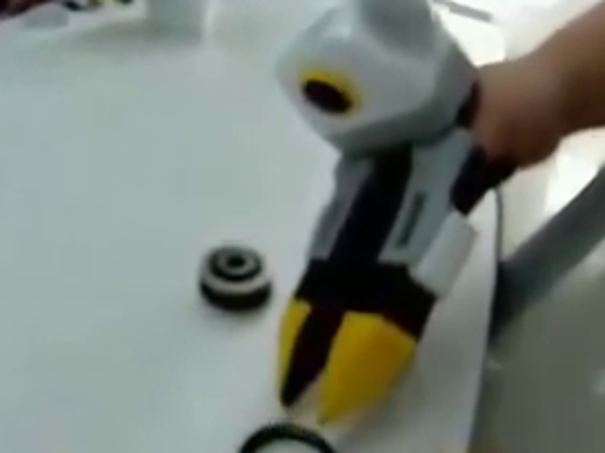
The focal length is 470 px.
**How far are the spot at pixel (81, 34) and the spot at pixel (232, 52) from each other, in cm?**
34.4 centimetres

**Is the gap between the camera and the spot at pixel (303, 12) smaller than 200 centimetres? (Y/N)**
Y

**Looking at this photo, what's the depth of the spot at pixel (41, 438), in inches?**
6.9 inches

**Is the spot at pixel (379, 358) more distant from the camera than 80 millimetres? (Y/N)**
Y

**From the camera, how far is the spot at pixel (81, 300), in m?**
0.249 metres

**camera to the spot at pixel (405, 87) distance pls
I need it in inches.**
7.2 inches

